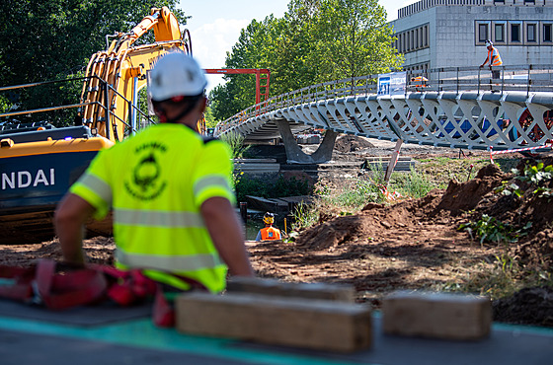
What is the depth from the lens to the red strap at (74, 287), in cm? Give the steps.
Edge pixels: (34, 280), (102, 295)
Actual size across the view ≈ 26.3 cm
Size in the image = √((102 - 34)² + (295 - 280)²) = 70 px
Focal length ≈ 700 px
Depth = focal length · actual size / size in the image = 700 · 26.3 / 70 = 263.0 cm
